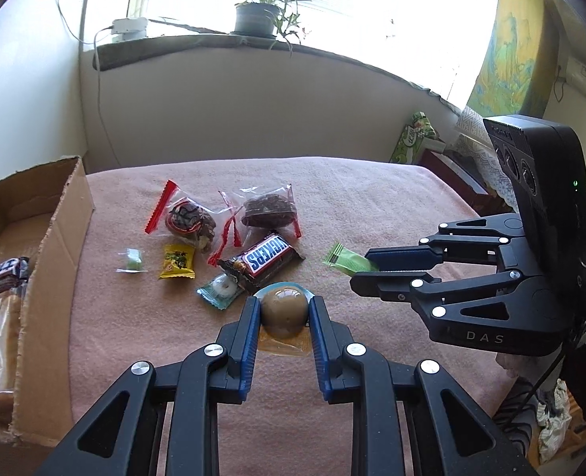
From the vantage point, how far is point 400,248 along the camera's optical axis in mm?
169

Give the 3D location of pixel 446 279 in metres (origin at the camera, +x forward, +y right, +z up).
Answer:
(0.240, 0.177, -0.047)

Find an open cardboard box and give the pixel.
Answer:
(56, 254)

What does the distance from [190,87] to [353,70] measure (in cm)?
52.2

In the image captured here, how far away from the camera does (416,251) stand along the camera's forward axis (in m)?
0.160

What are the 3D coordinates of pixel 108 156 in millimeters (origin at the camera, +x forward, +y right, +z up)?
(557, -555, 251)

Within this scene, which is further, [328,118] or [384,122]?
[384,122]

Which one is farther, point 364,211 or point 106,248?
point 364,211

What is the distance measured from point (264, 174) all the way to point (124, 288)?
0.222 m

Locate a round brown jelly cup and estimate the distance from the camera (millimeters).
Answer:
(282, 312), 116 millimeters

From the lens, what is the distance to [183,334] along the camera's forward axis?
14.8cm

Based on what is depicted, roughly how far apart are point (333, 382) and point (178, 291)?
14.4 centimetres

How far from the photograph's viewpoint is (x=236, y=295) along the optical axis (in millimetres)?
178

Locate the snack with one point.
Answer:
(347,260)

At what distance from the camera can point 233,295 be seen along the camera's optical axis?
0.177 metres

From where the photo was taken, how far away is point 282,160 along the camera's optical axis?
354 millimetres

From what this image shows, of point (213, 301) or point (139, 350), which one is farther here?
point (213, 301)

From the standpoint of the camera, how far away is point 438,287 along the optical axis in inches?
4.59

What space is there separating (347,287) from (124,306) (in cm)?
18.6

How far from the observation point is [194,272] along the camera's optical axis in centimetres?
18.6

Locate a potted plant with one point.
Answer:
[255, 18]
